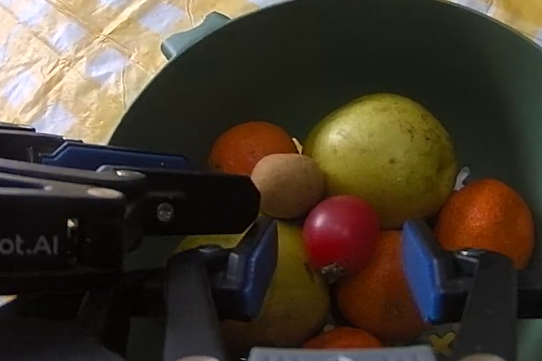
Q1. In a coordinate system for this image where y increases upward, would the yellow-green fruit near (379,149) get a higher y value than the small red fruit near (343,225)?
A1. yes

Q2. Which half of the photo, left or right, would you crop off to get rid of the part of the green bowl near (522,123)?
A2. right

